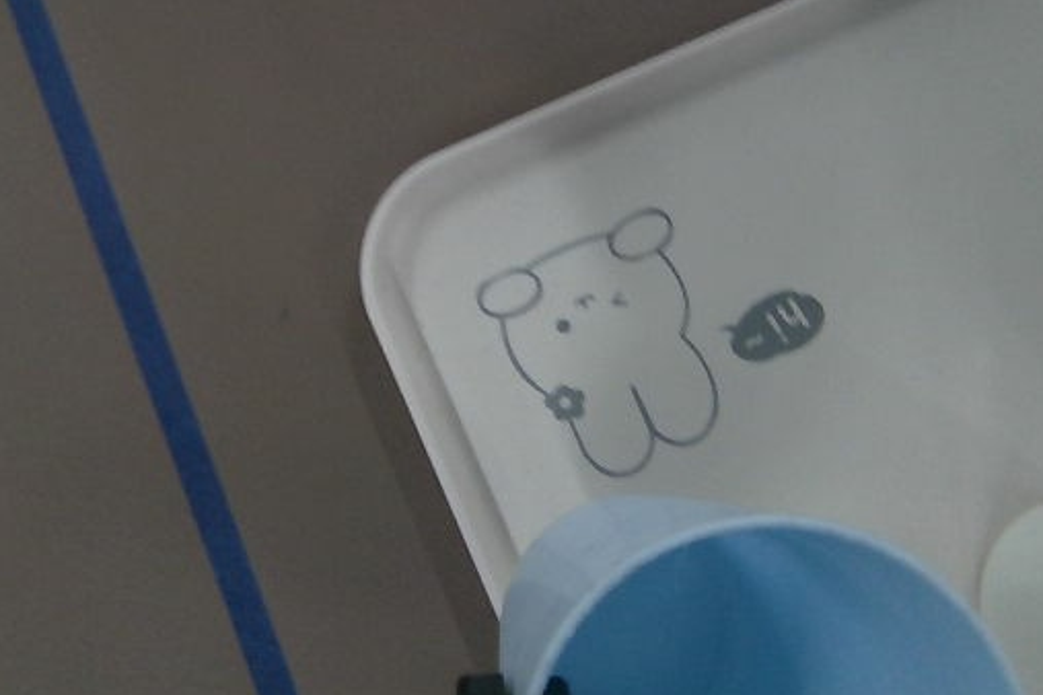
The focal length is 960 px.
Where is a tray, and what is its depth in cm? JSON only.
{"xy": [780, 270], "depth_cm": 27.1}
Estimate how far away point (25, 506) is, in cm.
26.0
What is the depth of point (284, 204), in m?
0.275
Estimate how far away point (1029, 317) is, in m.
0.270
